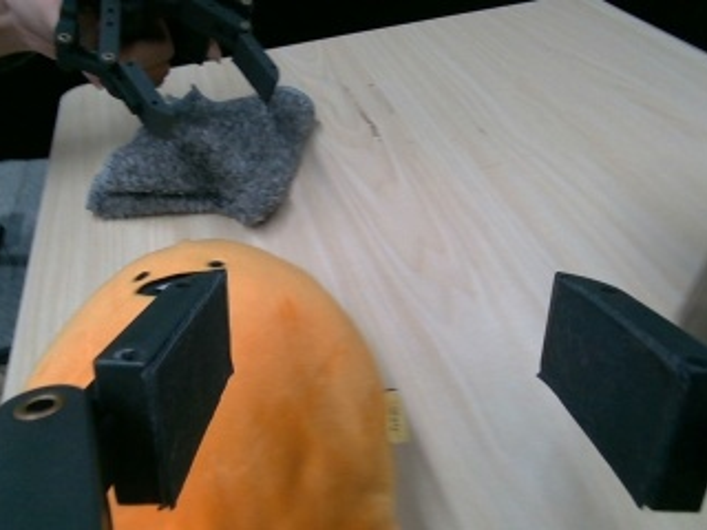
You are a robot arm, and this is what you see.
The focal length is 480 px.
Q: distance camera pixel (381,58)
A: Maybe 0.486 meters.
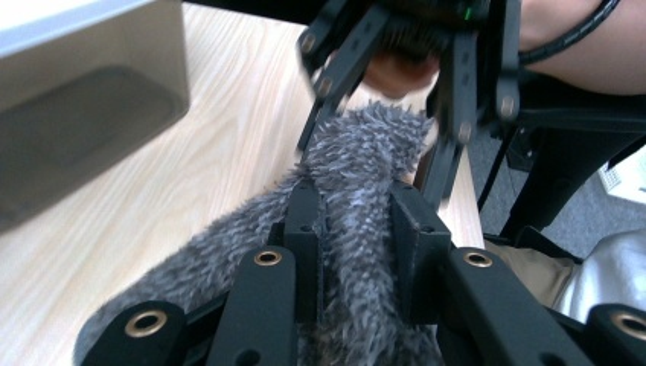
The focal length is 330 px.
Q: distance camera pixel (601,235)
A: Maybe 1.105 meters.
